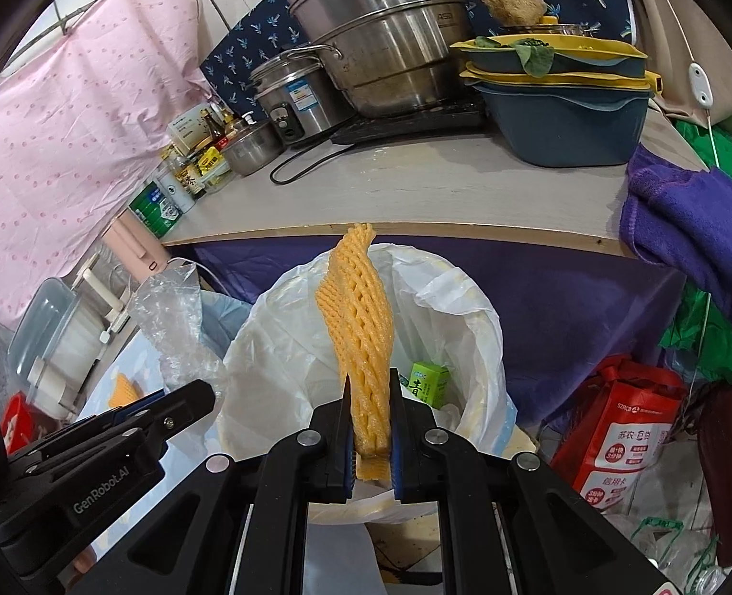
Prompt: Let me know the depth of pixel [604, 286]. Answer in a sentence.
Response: Measured from the camera, pixel [604, 286] is 12.0 inches away.

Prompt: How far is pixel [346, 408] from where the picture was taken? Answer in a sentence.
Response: Pixel [346, 408] is at a depth of 3.6 inches.

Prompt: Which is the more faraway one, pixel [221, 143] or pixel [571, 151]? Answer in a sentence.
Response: Of pixel [221, 143] and pixel [571, 151], the more remote from the camera is pixel [221, 143].

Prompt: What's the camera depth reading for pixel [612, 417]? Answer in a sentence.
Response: Looking through the camera, pixel [612, 417] is about 16.0 inches away.

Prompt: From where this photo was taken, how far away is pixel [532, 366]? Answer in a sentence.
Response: The distance between the camera and pixel [532, 366] comes out to 20.5 inches.

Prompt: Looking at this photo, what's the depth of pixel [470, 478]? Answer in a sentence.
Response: The estimated depth of pixel [470, 478] from the camera is 2.4 inches.

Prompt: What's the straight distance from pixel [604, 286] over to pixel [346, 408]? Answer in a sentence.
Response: Going straight from pixel [604, 286] to pixel [346, 408] covers 15.5 inches.

